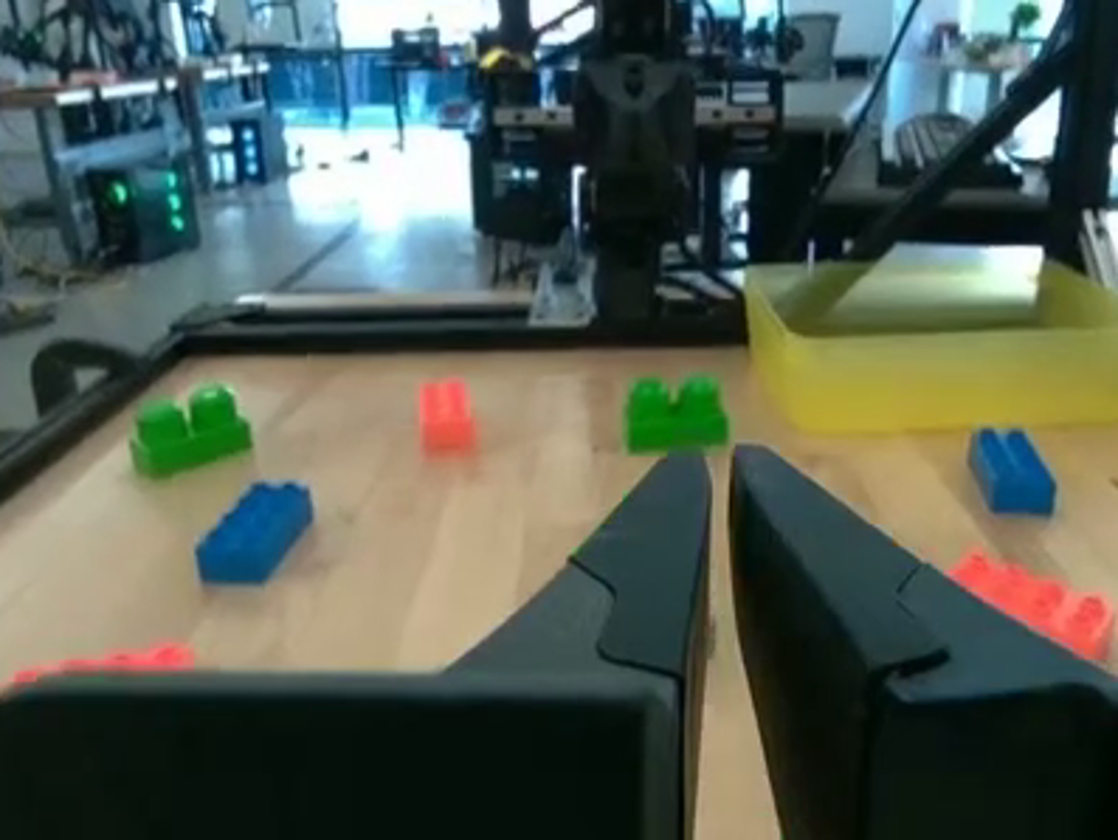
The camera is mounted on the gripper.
the depth move for the green block at (668, 421) to reach the orange block at (1063, 613), relative to the camera, is closer
the location of the blue block at (243, 548) relative to the green block at (668, 421), in camera left/right, up/down, forward/back: 21 cm left, 5 cm down and 13 cm back
The side of the image the green block at (668, 421) must move toward to reach the orange block at (1063, 613) is the right.
Toward the green block at (668, 421), the orange block at (1063, 613) must move in the image in this vertical direction: up.
